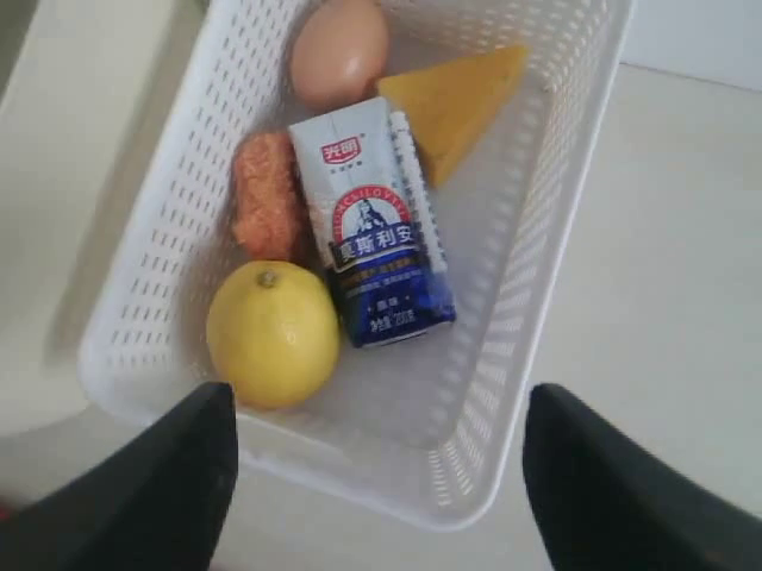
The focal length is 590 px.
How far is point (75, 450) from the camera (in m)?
0.286
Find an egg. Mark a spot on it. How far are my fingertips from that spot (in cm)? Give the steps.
Where the fingertips would meet: at (385, 427), depth ≈ 12.0 cm
Egg: at (339, 54), depth ≈ 26.2 cm
Ahead = object depth − fingertip depth = 26.2 − 12.0 = 14.2 cm
Right of the fingertips ≈ -1.9 cm
Down from the fingertips ≈ -12.6 cm
Straight-line distance = √(ahead² + right² + down²) = √(14.2² + (-1.9)² + (-12.6)²) = 19.1 cm
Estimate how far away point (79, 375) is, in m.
0.201
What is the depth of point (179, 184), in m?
0.224
